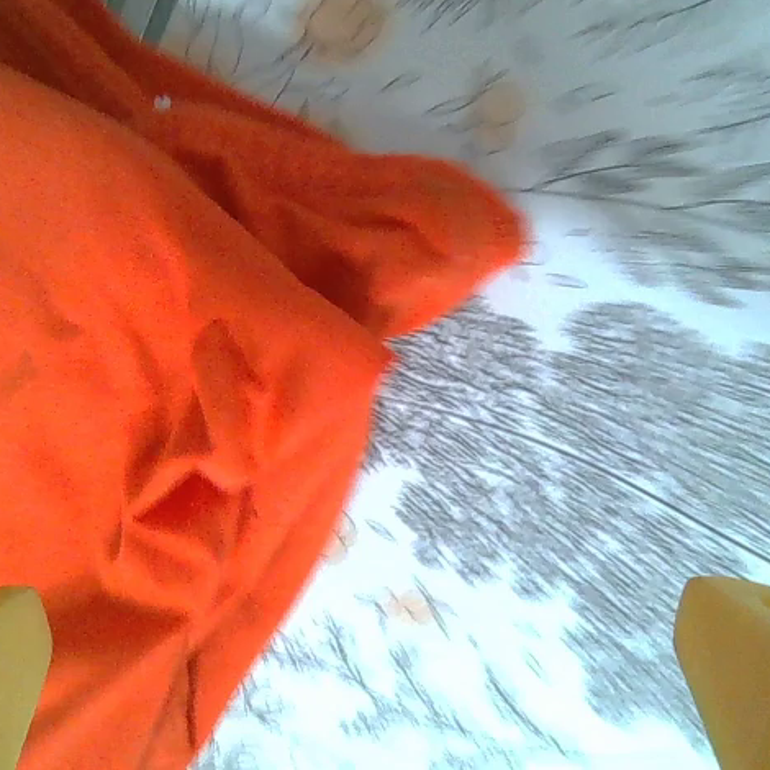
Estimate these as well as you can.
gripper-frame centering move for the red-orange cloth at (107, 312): 2 inches left and 1 inch up.
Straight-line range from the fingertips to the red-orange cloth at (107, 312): 3 inches.
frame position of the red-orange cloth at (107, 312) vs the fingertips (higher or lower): Higher.
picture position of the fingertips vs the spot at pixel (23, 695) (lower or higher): Higher.
